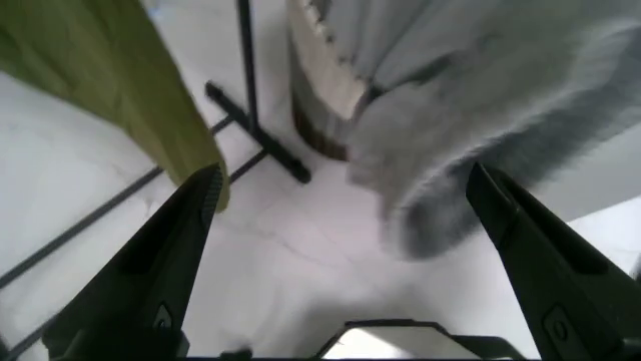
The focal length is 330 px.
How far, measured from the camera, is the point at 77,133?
2.794 feet

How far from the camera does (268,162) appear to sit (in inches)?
34.86

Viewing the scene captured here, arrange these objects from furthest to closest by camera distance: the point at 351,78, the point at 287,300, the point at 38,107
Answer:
the point at 38,107 → the point at 287,300 → the point at 351,78

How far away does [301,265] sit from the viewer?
79.0 centimetres

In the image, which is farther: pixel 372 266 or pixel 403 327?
pixel 372 266

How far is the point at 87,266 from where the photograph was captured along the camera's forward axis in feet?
2.377

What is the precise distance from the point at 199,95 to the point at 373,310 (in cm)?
74.0

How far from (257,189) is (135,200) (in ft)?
0.972

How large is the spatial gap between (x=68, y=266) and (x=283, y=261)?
1.567 feet

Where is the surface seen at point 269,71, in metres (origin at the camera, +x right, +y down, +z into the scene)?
(-0.150, -0.339, 1.006)

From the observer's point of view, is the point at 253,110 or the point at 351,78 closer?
the point at 351,78

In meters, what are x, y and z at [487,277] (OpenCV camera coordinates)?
(0.429, 0.243, 0.826)

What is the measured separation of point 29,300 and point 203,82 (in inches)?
26.23

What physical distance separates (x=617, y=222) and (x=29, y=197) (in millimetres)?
1607

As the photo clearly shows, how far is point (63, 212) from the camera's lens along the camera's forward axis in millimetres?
767

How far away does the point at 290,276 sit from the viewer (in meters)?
0.776

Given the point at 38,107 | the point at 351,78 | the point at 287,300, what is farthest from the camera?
the point at 38,107

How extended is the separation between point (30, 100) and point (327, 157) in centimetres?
81.7

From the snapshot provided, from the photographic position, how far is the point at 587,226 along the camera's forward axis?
37.80 inches

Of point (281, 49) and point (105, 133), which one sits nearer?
point (105, 133)

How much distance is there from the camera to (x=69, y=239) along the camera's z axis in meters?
0.736

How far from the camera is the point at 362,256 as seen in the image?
2.664 feet

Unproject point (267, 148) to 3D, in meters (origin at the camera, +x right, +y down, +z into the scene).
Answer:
(-0.135, -0.088, 0.875)
